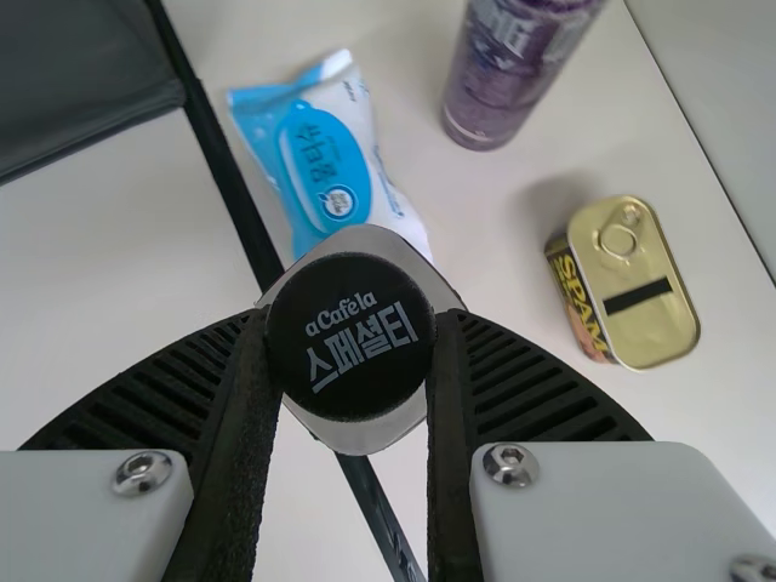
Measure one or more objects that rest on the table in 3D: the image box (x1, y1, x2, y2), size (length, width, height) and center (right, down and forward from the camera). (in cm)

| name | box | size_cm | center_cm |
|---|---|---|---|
| blue wet wipes pack | [228, 50, 432, 261] | [13.8, 7.8, 5.9] | [-3.6, -7.2, 29.9] |
| spam can | [544, 196, 700, 370] | [10.1, 6.1, 4.8] | [14.2, -0.3, 30.3] |

